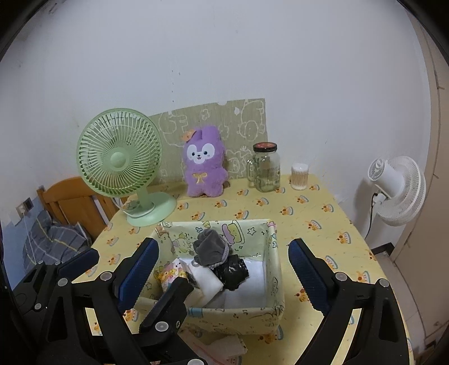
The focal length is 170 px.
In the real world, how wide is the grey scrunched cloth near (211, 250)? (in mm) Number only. 56
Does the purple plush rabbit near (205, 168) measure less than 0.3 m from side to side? yes
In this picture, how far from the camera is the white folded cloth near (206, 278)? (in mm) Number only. 233
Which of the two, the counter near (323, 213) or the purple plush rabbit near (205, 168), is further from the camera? purple plush rabbit
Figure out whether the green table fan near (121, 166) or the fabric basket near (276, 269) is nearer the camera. fabric basket
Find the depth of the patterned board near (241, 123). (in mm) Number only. 543
